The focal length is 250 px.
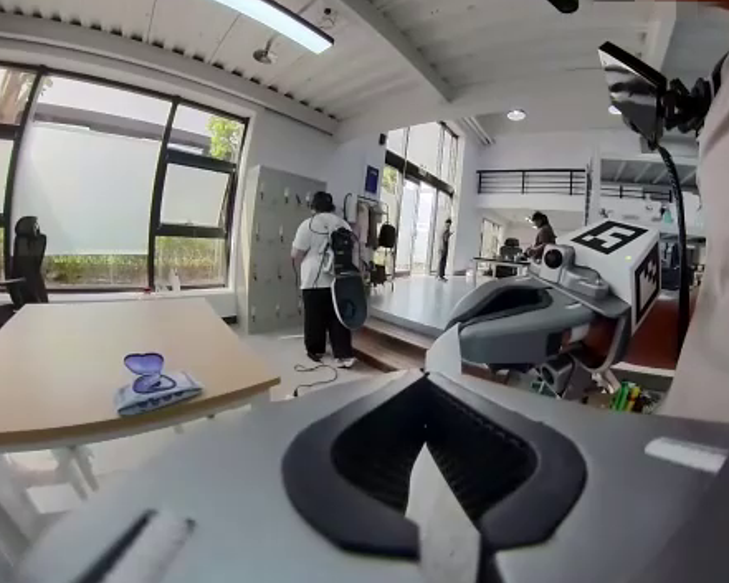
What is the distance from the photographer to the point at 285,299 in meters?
3.17

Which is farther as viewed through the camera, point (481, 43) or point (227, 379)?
point (481, 43)

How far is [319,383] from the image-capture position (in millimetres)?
2151

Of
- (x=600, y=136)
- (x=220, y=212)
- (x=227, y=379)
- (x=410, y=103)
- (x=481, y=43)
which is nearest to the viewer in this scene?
(x=227, y=379)

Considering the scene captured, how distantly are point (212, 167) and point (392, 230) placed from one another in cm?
303.7

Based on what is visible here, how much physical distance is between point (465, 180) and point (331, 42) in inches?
193.23

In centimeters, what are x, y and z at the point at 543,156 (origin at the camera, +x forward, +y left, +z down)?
(484.5, -462.8, -356.4)

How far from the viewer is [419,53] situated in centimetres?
158.1

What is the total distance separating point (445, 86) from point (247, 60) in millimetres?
2185

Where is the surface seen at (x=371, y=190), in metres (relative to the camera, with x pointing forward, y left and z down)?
(4.308, -0.074, -1.823)

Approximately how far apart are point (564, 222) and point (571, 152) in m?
2.05

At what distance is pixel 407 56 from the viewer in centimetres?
151.7

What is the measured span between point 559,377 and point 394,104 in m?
3.43

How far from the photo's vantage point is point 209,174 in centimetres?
284.9

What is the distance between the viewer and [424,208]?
5531 mm

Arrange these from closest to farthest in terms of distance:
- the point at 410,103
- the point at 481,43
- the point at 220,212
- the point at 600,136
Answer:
the point at 481,43
the point at 410,103
the point at 220,212
the point at 600,136

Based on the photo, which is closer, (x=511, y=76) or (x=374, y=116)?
(x=511, y=76)

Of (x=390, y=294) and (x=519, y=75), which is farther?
(x=390, y=294)

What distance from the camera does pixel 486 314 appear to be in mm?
178

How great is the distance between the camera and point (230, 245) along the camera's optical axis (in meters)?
3.13

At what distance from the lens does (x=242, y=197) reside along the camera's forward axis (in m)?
2.92

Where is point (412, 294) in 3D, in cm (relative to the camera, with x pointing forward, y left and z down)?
(413.8, -79.4, 6.5)

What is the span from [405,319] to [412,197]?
11.615 ft
